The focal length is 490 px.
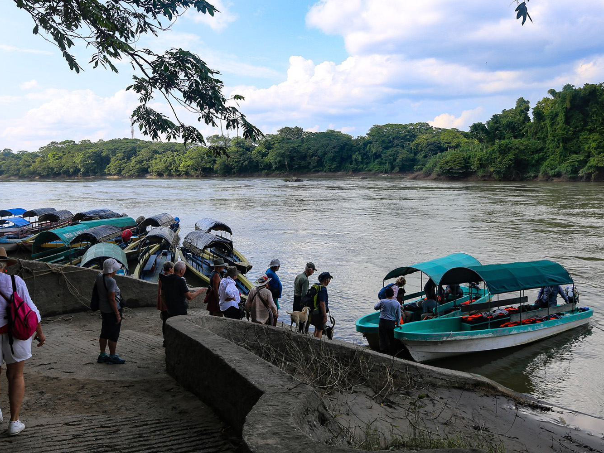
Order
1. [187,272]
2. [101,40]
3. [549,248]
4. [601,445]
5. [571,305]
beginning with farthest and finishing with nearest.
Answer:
1. [549,248]
2. [187,272]
3. [571,305]
4. [601,445]
5. [101,40]

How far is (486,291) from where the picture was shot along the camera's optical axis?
46.2 ft

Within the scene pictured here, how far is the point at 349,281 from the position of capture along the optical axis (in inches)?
730

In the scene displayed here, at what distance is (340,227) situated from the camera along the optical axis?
32914 mm

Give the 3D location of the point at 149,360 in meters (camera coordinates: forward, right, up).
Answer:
(6.20, -1.94, -1.70)

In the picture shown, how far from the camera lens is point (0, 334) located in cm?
394

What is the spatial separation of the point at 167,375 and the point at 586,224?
3255cm

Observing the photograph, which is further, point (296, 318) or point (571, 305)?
point (571, 305)

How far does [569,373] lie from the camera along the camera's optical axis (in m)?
10.7

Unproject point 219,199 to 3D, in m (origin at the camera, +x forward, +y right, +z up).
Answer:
(60.18, -10.17, 3.38)

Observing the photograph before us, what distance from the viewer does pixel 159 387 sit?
16.8ft

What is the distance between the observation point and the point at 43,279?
8.23 m

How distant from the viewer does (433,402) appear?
6831 mm

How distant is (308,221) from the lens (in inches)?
1447

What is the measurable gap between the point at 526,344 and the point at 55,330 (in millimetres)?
10462

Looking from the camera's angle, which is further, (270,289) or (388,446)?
(270,289)

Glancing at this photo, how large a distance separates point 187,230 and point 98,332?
1070 inches

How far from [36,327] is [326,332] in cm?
680

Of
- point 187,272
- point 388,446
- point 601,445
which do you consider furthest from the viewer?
point 187,272

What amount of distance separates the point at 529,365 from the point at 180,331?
9102 mm

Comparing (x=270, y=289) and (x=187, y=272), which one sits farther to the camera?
(x=187, y=272)

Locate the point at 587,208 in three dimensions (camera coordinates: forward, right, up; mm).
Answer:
(40045, 23053, 1452)

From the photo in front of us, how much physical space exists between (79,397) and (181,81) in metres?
3.61
